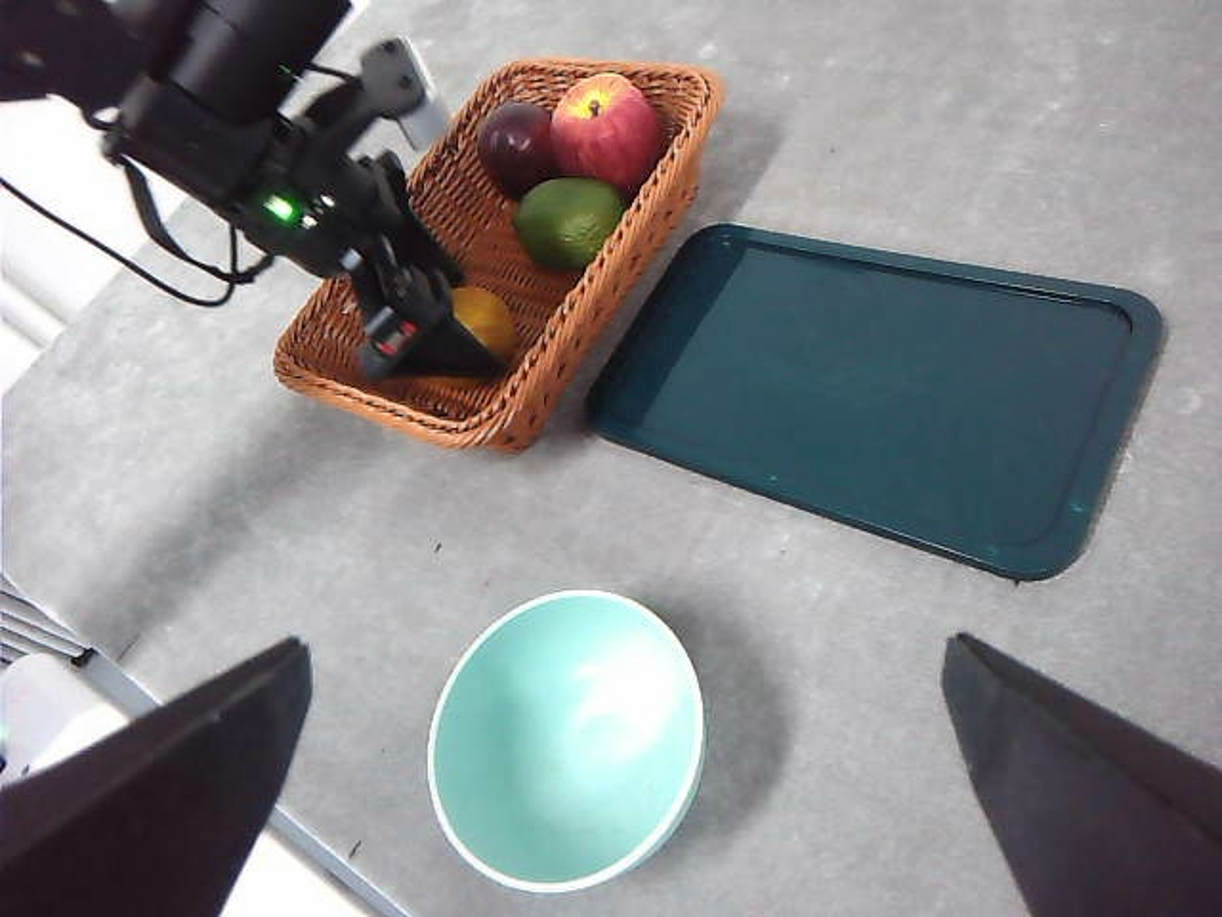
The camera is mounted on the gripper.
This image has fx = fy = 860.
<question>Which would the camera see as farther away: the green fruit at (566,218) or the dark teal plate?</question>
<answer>green fruit</answer>
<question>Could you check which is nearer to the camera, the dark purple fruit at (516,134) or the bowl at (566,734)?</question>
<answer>bowl</answer>
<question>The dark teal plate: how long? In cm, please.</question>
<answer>26.6</answer>
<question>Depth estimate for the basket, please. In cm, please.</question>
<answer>46.9</answer>
